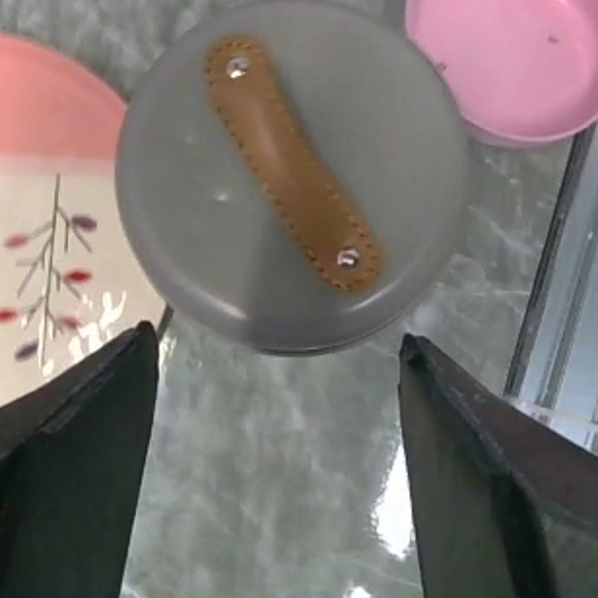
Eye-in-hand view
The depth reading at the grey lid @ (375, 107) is 22 cm.
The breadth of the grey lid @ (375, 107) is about 10 cm.
